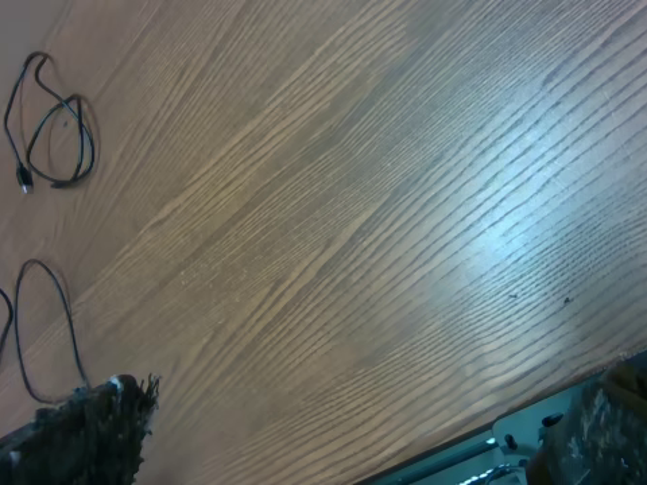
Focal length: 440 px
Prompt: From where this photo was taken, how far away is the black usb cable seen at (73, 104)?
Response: 62.0 cm

